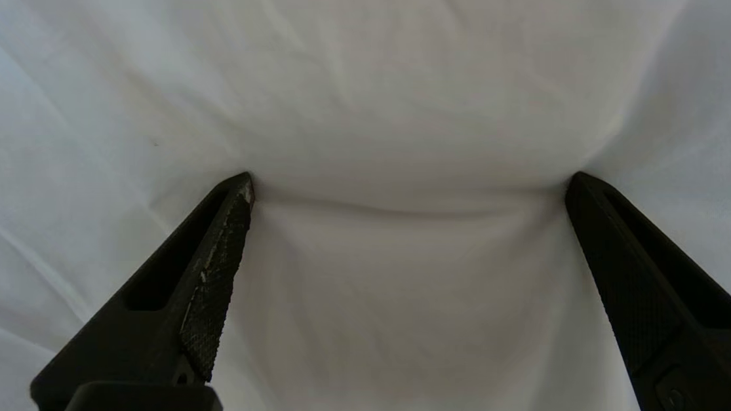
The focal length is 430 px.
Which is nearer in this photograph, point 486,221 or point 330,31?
point 330,31

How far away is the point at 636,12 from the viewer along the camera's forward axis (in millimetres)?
117

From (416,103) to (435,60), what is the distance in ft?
0.040

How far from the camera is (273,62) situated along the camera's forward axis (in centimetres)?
11.3

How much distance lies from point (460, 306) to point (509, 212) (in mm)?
33

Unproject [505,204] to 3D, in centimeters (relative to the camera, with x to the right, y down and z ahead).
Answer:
(4.3, 0.0, 12.9)

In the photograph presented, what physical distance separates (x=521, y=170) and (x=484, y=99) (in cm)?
2.4

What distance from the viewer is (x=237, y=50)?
114 millimetres

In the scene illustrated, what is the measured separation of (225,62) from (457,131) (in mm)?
65

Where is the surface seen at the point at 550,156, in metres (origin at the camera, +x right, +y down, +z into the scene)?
(0.053, -0.014, 0.121)

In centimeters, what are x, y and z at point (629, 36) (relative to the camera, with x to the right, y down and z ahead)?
(7.3, -4.7, 11.7)

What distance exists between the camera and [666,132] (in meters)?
0.120

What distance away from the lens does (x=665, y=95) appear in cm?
11.9

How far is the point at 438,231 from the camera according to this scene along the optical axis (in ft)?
0.429

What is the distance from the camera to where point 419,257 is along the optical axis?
0.433 ft

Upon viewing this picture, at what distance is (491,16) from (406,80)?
0.090 ft

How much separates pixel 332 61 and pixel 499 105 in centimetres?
4.6

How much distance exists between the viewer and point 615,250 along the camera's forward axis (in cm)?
9.7

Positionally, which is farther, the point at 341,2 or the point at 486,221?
the point at 486,221

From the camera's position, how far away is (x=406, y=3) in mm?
108
